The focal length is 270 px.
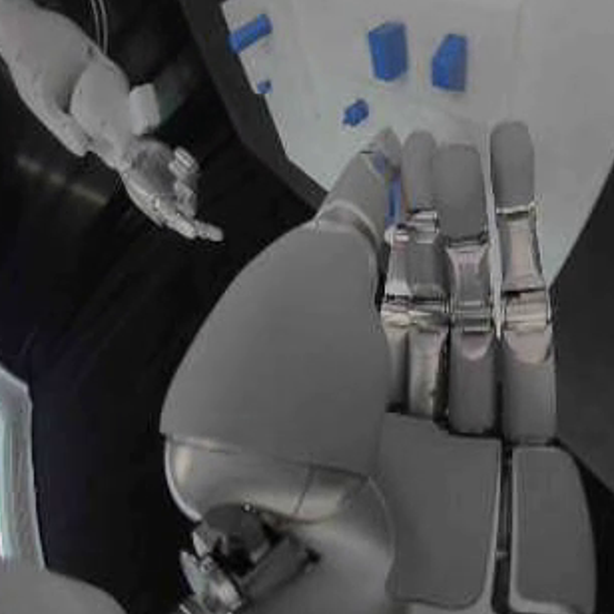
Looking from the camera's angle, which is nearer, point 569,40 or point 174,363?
point 569,40

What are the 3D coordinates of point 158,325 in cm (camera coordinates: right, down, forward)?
(-58.2, 7.3, 100.6)

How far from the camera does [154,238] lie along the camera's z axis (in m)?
1.22

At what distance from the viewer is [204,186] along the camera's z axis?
120.4cm

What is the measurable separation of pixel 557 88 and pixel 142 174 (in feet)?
1.42

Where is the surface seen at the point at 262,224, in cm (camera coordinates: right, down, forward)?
(-17.1, -24.3, 100.2)

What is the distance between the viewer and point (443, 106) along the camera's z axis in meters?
0.12

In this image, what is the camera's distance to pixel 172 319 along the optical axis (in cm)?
98.9

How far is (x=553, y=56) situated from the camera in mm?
59

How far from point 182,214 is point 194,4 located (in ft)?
0.93

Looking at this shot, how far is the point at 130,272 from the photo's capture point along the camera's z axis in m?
1.20

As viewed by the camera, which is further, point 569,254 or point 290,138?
point 290,138

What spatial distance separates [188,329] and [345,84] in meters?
0.92

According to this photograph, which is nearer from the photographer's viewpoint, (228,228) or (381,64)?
(381,64)

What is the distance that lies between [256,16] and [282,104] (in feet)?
0.34

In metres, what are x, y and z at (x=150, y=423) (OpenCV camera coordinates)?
(-0.553, 0.336, 0.870)

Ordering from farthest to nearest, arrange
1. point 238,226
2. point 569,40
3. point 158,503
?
point 238,226, point 158,503, point 569,40

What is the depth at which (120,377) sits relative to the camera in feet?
3.23

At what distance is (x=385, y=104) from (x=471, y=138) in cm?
6.7

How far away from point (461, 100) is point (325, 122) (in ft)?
0.53

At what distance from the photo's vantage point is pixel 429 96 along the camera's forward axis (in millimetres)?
123

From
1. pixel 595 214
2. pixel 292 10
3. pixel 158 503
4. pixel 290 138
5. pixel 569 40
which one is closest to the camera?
pixel 569 40

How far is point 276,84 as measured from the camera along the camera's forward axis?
0.26 metres
